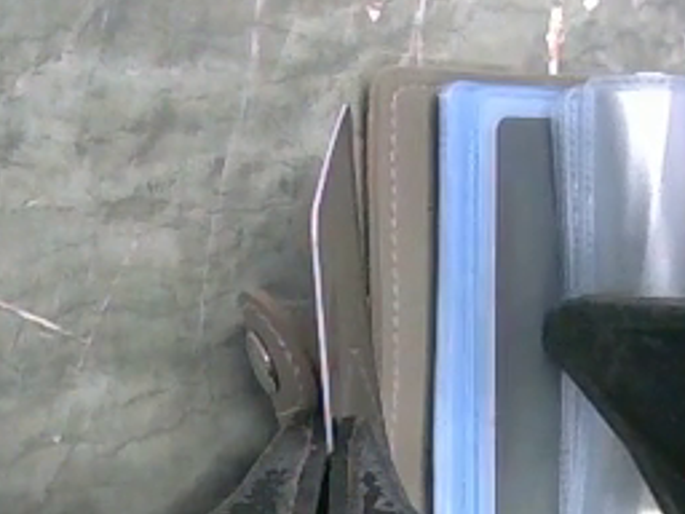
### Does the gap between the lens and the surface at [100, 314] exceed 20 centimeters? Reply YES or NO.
NO

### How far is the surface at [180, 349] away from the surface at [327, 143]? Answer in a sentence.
The segment joining the surface at [180, 349] and the surface at [327, 143] has a length of 4.5 centimeters.

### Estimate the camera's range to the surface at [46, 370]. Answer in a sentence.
Looking through the camera, the surface at [46, 370] is about 16.3 centimeters away.

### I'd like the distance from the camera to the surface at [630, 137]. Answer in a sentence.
The z-distance from the camera to the surface at [630, 137] is 18.1 centimeters.

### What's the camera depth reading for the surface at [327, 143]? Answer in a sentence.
The distance from the camera to the surface at [327, 143] is 18.7 centimeters.

